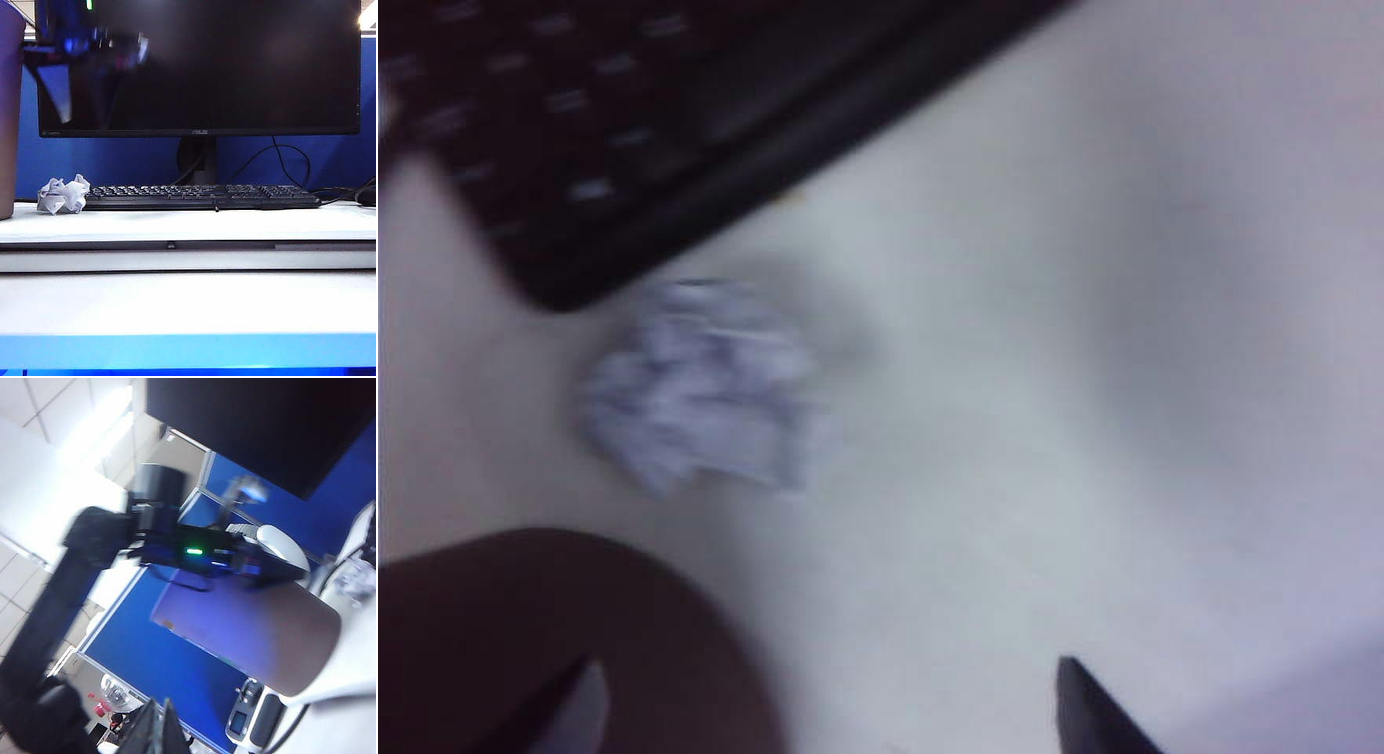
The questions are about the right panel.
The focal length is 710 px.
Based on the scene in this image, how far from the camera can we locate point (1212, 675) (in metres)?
0.195

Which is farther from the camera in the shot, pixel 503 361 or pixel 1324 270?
pixel 503 361

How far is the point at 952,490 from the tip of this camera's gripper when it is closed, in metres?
0.115

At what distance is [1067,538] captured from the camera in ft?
0.658

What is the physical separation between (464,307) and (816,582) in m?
0.148

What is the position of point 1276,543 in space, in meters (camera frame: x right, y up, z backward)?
(0.100, -0.043, -0.188)

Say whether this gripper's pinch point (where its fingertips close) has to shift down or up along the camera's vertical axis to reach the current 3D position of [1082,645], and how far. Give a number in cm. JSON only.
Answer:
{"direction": "down", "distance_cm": 3.7}

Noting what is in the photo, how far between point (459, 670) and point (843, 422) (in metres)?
0.110

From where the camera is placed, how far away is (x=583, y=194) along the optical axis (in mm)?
200

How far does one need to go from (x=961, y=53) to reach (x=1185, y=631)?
0.540 ft

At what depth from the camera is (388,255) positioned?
0.243m

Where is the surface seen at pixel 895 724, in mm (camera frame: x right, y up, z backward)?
(0, -105, -218)

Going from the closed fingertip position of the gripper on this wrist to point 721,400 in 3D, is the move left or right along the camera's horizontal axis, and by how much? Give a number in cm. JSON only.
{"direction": "left", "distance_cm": 4.1}

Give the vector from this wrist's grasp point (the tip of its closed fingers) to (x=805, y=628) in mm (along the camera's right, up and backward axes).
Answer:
(-18, -39, -127)

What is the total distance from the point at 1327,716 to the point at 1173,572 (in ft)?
0.175

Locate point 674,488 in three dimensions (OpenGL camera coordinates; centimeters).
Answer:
(-7.0, -3.5, -22.8)

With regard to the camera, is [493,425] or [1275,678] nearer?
[1275,678]

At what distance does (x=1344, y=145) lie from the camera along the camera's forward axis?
0.580 feet

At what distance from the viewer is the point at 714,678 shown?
0.693 feet

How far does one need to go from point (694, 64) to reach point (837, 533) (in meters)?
0.137

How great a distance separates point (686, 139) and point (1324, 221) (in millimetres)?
165

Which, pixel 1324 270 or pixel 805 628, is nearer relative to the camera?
pixel 1324 270

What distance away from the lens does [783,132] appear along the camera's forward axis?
18.8 cm

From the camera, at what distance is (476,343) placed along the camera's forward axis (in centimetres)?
24.0

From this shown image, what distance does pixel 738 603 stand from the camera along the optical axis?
227mm
